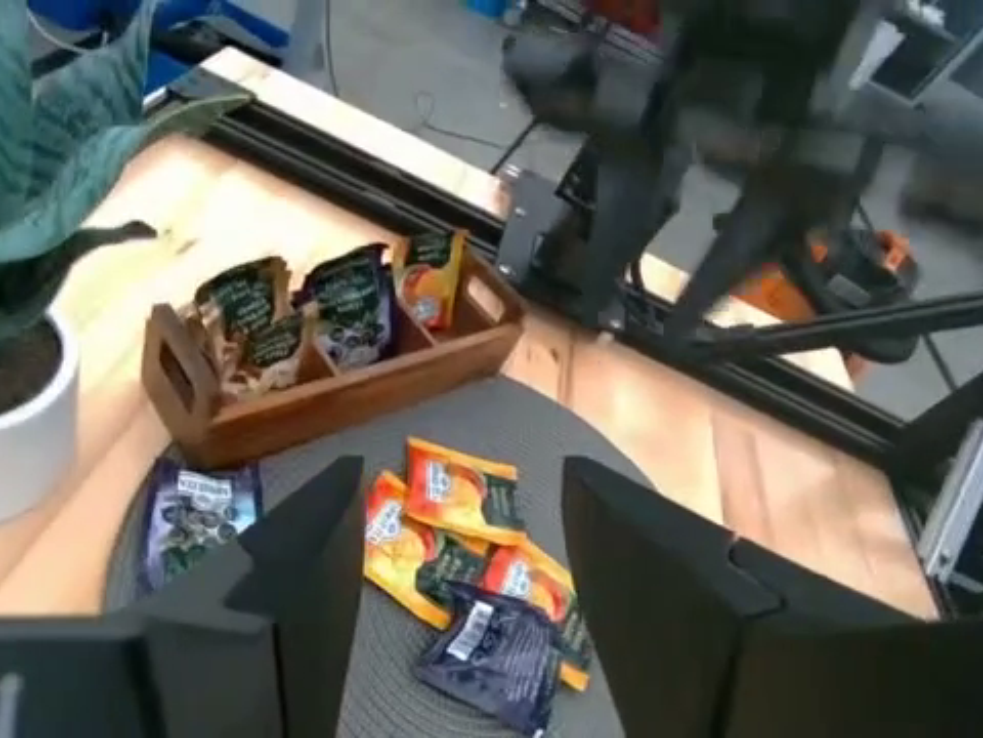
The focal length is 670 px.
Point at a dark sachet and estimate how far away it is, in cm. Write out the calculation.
Location: (490, 663)
Edge pixels: (441, 635), (555, 681)
Size in pixels = sqrt((555 - 441)^2 + (681 - 635)^2) = 123 px
Real size: about 6.6 cm
Depth = focal length * real size / size in pixels = 670 * 6.6 / 123 = 36.0 cm
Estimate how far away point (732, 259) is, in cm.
23.1
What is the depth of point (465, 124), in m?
2.839
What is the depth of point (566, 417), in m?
0.500
